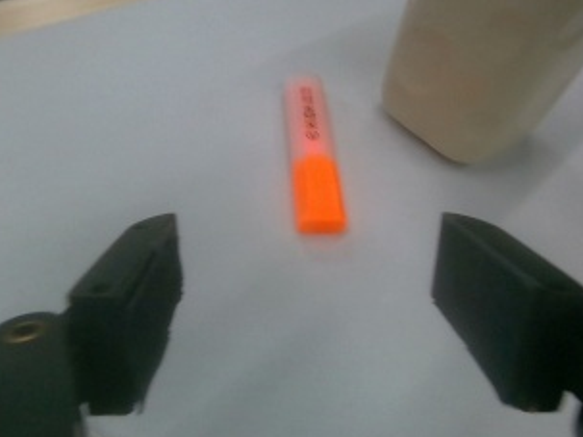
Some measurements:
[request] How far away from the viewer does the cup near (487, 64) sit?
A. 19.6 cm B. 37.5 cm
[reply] A. 19.6 cm
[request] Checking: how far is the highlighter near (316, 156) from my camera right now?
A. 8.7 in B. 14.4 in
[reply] A. 8.7 in
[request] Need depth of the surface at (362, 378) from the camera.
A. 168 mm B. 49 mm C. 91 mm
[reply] A. 168 mm
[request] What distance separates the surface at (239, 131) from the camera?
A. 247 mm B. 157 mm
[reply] A. 247 mm
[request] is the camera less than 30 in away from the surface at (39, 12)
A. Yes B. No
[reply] A. Yes
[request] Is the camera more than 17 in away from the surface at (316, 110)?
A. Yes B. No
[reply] B. No
